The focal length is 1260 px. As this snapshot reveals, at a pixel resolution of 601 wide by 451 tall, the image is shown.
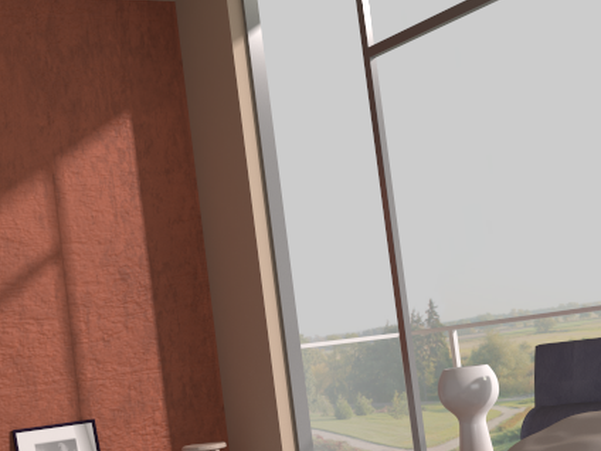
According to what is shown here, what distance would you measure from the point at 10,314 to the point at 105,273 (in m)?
0.59

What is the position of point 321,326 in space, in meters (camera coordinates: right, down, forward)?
(0.38, 1.91, 23.58)

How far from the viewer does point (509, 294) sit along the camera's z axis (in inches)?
913

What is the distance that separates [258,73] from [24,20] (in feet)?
4.26

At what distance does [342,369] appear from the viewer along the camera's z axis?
924 inches

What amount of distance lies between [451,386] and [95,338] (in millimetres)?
2696

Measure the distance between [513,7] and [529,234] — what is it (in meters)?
4.20

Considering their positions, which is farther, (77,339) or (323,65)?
(323,65)

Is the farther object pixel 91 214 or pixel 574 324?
pixel 574 324

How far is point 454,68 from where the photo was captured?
23704 mm

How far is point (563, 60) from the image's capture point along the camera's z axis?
23456 millimetres

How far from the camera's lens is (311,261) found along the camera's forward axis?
77.8 ft

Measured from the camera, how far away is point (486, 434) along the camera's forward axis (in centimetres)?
463

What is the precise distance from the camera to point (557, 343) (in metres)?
4.40

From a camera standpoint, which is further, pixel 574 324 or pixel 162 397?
pixel 574 324

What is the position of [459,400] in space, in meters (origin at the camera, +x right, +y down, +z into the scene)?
(0.58, 0.64, 4.58)

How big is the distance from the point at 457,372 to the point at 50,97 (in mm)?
3173

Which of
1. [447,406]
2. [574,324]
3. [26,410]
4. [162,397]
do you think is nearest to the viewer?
[447,406]

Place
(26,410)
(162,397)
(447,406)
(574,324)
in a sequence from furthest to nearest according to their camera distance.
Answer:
1. (574,324)
2. (162,397)
3. (26,410)
4. (447,406)

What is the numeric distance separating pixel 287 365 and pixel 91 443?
3.67 ft

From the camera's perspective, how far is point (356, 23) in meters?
24.0

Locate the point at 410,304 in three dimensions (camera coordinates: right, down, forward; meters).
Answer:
(2.03, 1.47, 23.41)

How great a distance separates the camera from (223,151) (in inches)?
273
